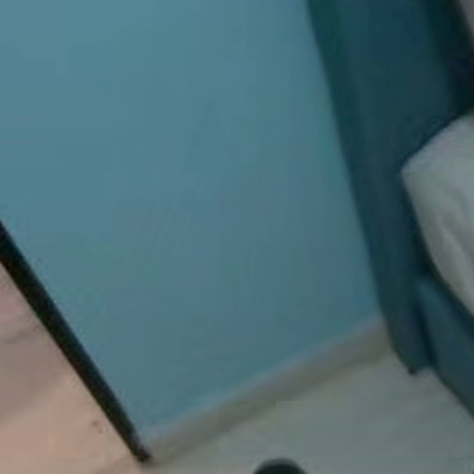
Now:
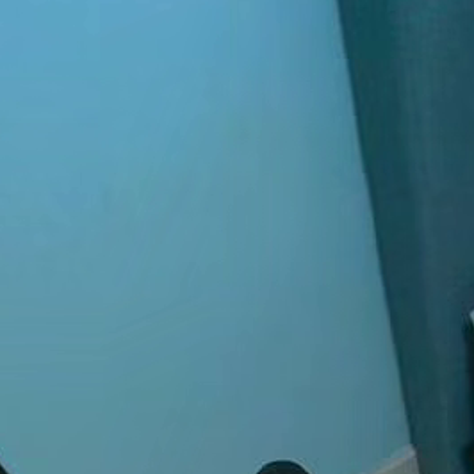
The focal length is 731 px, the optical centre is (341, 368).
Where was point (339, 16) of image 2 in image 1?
out of view
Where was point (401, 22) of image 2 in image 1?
out of view
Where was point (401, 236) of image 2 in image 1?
[348, 107]
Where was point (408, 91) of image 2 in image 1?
out of view
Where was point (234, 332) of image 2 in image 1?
[217, 184]
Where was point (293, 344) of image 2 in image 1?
[268, 202]
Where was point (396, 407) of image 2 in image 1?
[365, 274]
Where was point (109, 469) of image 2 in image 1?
[120, 291]
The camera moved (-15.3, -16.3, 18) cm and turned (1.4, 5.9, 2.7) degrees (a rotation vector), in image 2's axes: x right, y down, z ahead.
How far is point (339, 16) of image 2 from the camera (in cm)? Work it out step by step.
Same point in image 1: out of view, so can't triangulate
Estimated depth ≈ 58.2 cm
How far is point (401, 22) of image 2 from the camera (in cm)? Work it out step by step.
Same point in image 1: out of view, so can't triangulate
Estimated depth ≈ 52.9 cm
